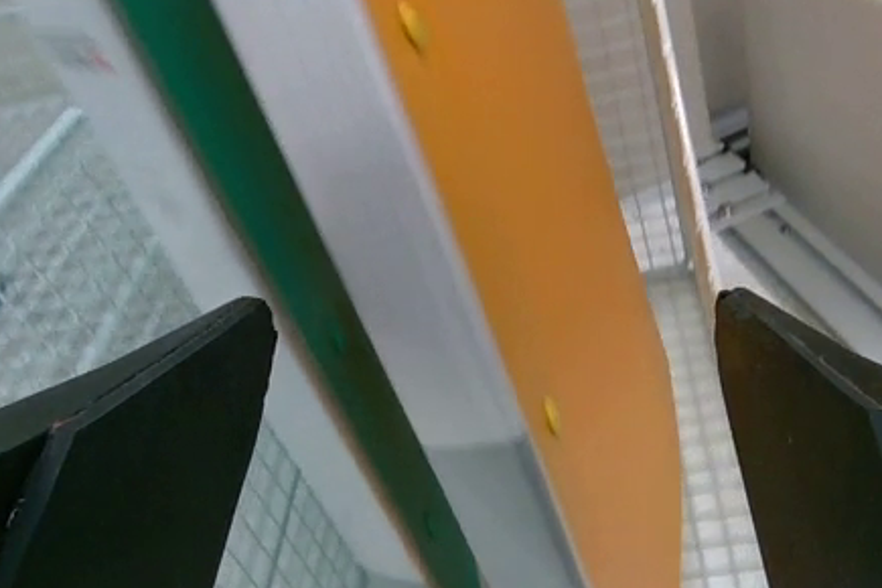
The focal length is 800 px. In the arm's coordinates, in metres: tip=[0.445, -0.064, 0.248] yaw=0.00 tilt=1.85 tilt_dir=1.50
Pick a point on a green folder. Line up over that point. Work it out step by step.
Green folder: pixel (173, 57)
Spot straight below the gripper: (492, 310)
Gap right in the picture ≈ -0.036 m
Gap up in the picture ≈ 0.007 m
Picture right, in the arm's axes = (cos(yaw), sin(yaw)) = (cos(0.00), sin(0.00)) = (1.000, 0.000)
Picture up, in the arm's axes = (-sin(yaw), cos(yaw)) = (0.000, 1.000)
Move = gap right × picture right + gap up × picture up = -0.036 × (1.000, 0.000) + 0.007 × (0.000, 1.000) = (-0.036, 0.007) m
Goal = tip + move = (0.445, -0.064) + (-0.036, 0.007) = (0.409, -0.057) m
Length of the move = √((-0.036)² + 0.007²) = 0.037 m
Lined up before moving (within 0.02 m)? 0.037 ≥ 0.02, so no
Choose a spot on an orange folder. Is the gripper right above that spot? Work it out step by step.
Orange folder: pixel (457, 80)
Spot straight below the gripper: (492, 310)
Gap right in the picture ≈ 0.004 m
Gap up in the picture ≈ 0.022 m
Picture right, in the arm's axes = (cos(yaw), sin(yaw)) = (cos(0.00), sin(0.00)) = (1.000, 0.000)
Picture up, in the arm's axes = (-sin(yaw), cos(yaw)) = (0.000, 1.000)
Move = gap right × picture right + gap up × picture up = 0.004 × (1.000, 0.000) + 0.022 × (0.000, 1.000) = (0.004, 0.022) m
Goal = tip + move = (0.445, -0.064) + (0.004, 0.022) = (0.449, -0.042) m
Length of the move = √(0.004² + 0.022²) = 0.022 m
Lined up (within 0.02 m)? 0.022 ≥ 0.02, so no
